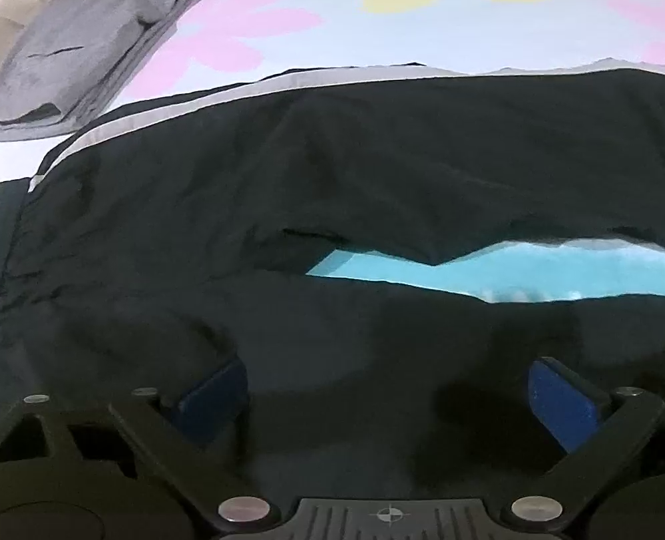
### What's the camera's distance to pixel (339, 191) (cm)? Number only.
33.0

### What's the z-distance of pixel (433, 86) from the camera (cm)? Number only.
38.3

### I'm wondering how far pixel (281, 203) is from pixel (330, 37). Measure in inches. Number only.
8.4

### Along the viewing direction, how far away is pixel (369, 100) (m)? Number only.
0.381

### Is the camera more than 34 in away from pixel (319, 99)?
Nope

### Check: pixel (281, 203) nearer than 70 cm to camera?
Yep

